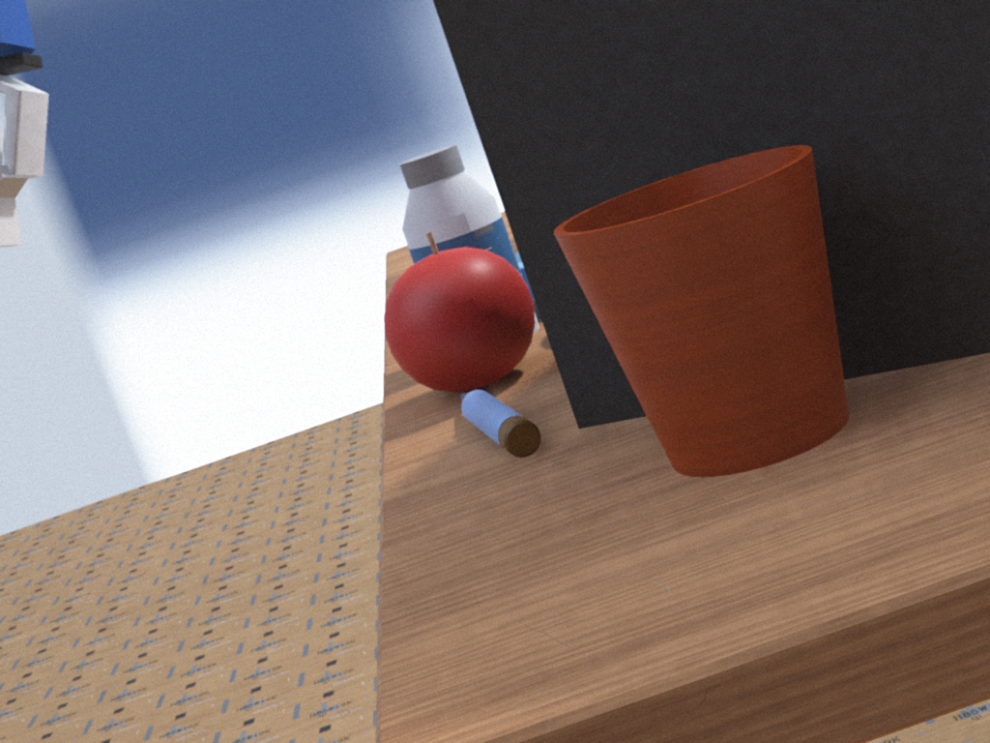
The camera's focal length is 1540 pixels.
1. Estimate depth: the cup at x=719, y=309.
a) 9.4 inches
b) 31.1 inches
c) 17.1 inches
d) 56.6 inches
c
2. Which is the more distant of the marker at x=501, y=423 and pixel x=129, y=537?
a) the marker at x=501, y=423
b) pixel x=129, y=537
b
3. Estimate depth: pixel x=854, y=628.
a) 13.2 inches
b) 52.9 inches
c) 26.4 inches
a
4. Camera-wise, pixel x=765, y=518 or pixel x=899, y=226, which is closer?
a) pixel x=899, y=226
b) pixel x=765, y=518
b
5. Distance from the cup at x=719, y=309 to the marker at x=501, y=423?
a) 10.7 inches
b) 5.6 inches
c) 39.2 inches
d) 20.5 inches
b
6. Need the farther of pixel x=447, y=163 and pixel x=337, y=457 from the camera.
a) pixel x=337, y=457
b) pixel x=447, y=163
a
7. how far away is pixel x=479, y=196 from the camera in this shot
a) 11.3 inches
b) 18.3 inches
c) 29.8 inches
c
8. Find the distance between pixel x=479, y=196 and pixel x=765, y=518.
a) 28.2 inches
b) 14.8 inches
b
